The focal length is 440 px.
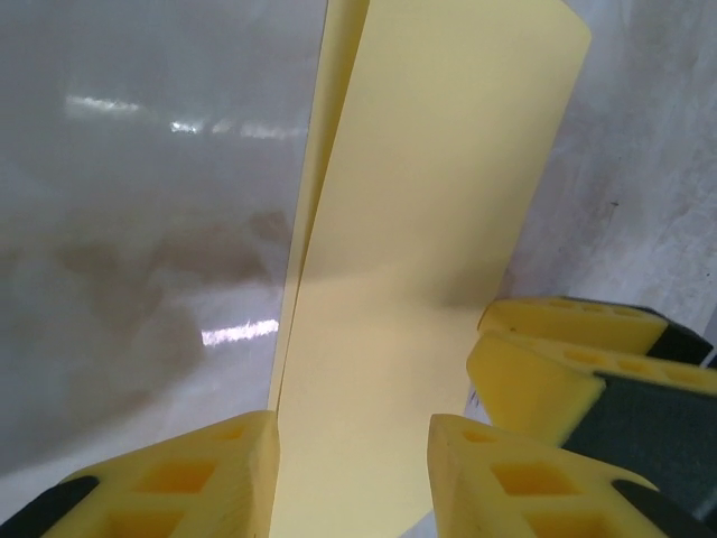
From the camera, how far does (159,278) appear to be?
8.6cm

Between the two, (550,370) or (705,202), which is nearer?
(550,370)

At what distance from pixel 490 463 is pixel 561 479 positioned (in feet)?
0.04

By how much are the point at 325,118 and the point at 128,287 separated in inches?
2.10

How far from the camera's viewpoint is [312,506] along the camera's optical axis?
0.485ft

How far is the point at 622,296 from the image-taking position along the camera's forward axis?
0.903 ft

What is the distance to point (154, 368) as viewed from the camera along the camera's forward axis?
93mm

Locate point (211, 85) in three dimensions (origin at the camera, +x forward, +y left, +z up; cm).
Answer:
(7.9, 2.5, 3.4)

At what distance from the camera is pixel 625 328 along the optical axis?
0.476ft

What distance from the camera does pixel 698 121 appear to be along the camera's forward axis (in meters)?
0.24

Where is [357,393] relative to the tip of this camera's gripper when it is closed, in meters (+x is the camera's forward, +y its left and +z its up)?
(0.047, -0.001, -0.004)

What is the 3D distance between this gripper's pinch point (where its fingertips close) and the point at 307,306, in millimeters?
34

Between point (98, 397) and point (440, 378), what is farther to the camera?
point (440, 378)

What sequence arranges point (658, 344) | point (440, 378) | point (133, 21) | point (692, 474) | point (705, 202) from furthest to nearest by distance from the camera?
point (705, 202), point (440, 378), point (658, 344), point (692, 474), point (133, 21)

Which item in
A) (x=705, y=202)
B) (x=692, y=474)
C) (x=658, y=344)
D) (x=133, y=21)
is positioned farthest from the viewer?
(x=705, y=202)

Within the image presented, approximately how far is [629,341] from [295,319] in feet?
0.37

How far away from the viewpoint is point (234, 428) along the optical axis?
0.08m

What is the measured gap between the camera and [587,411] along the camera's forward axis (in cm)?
9.4

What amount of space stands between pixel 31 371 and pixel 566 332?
0.15 m

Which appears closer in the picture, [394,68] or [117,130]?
[117,130]

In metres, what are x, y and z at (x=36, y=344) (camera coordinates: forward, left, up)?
(0.077, 0.055, -0.013)

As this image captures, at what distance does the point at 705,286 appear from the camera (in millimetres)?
429

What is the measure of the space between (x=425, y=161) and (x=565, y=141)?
76 mm

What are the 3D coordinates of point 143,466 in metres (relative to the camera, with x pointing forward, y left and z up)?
(0.068, 0.032, -0.030)

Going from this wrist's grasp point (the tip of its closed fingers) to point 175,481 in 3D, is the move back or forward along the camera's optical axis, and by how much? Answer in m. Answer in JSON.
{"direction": "back", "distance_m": 0.022}

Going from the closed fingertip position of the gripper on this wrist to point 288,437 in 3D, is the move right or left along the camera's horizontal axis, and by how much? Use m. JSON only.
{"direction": "left", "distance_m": 0.019}

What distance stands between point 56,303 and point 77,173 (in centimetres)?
2.3
